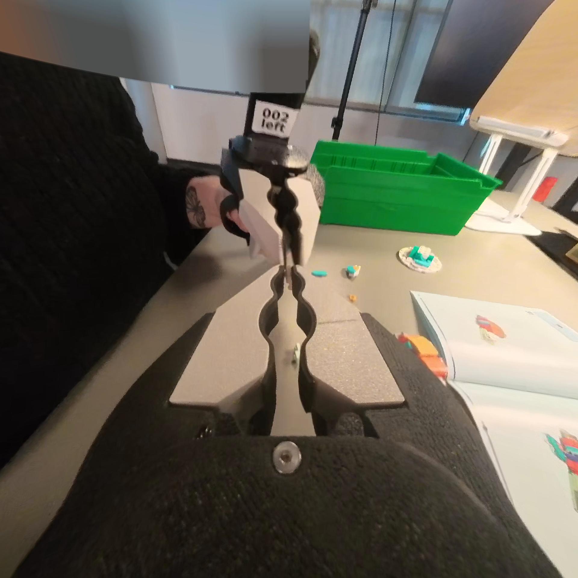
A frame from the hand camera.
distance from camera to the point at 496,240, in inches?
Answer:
approximately 18.2 in
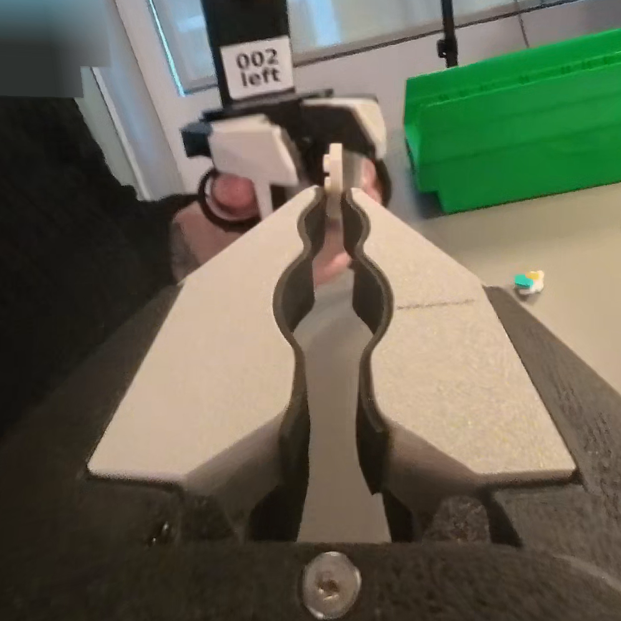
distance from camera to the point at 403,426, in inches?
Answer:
approximately 2.9 in
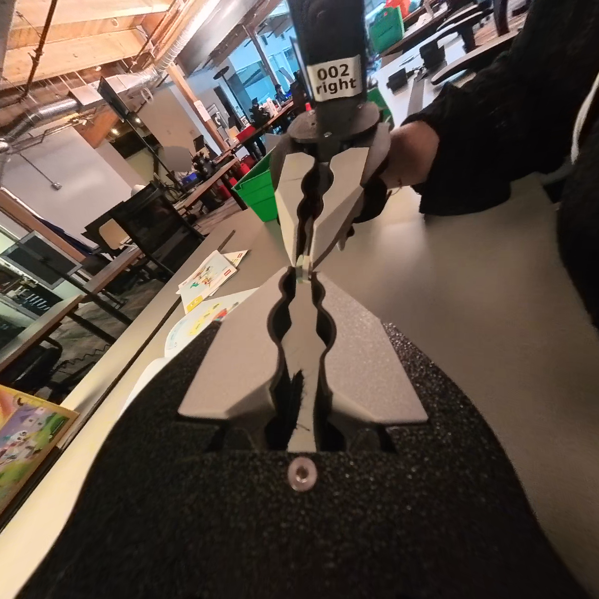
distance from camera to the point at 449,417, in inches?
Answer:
approximately 2.5 in
